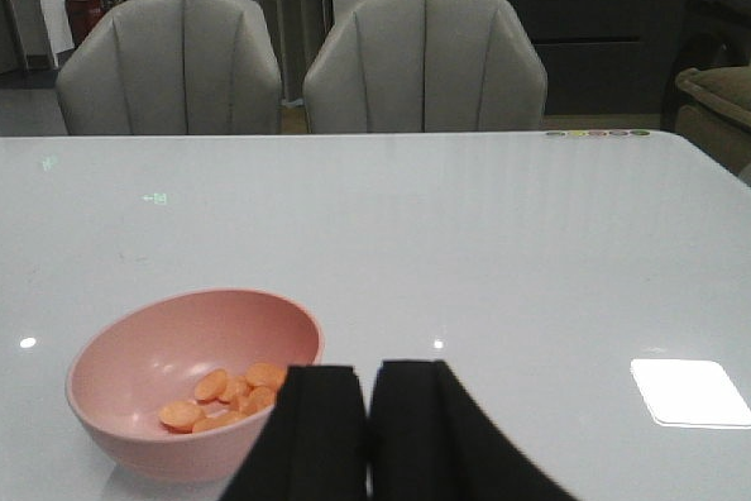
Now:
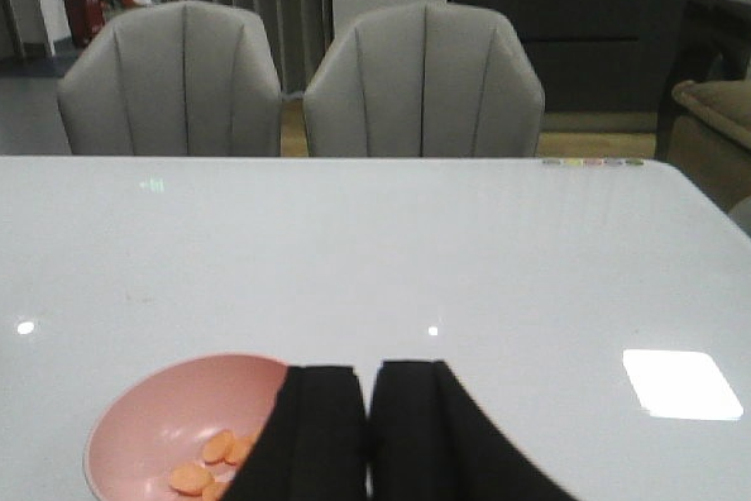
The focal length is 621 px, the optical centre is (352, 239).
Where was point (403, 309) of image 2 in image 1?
[405, 263]
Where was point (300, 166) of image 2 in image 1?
[299, 142]
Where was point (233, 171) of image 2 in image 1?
[231, 146]
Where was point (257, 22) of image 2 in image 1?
[256, 10]
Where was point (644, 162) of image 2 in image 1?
[650, 132]
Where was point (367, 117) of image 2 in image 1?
[368, 103]
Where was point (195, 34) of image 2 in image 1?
[194, 23]
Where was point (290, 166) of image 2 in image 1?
[289, 142]
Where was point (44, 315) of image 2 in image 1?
[35, 273]
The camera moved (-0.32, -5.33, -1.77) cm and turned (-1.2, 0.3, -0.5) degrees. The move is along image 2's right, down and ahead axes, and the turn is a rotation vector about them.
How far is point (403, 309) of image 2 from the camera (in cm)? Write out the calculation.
In image 1: (405, 263)
Lens distortion: small
Corrected for the turn = (405, 263) rotated by (1.2, -0.3, 0.5) degrees = (402, 250)
Parallax in y = 250 - 309 = -59 px
Pixels from centre = 250 - 239 = 11 px
Depth = (focal length × move down - pixels from centre × move ahead) / parallax = (621 × (-5.33) - 11 × (-1.77)) / (-59) = (-3309.93 - (-19.47)) / (-59) = -3290.46 / (-59) = 55.8 cm
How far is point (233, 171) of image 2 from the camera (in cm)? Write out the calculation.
In image 1: (231, 146)
Lens distortion: small
Corrected for the turn = (231, 146) rotated by (1.2, -0.3, 0.5) degrees = (228, 131)
Parallax in y = 131 - 171 = -40 px
Pixels from centre = 131 - 239 = -108 px
Depth = (focal length × move down - pixels from centre × move ahead) / parallax = (621 × (-5.33) - (-108) × (-1.77)) / (-40) = (-3309.93 - 191.16) / (-40) = -3501.09 / (-40) = 87.5 cm
